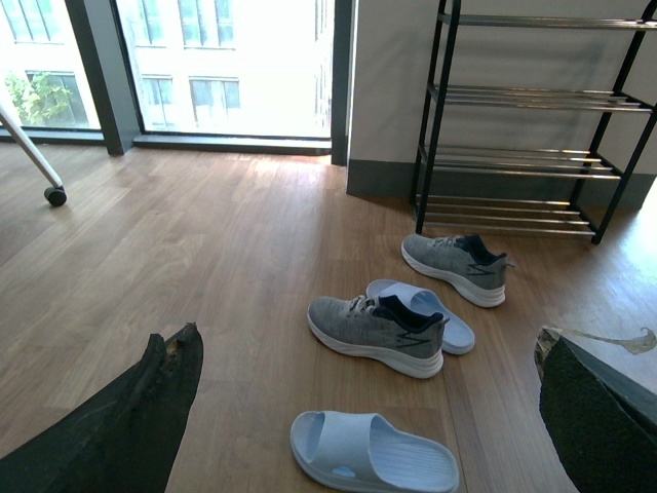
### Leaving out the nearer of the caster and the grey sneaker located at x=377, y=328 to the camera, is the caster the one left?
yes

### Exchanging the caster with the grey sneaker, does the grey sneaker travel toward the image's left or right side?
left

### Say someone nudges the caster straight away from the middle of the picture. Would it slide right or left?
left

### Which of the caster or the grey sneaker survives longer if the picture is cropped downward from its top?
the grey sneaker

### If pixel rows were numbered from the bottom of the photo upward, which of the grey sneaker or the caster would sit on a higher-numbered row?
the caster

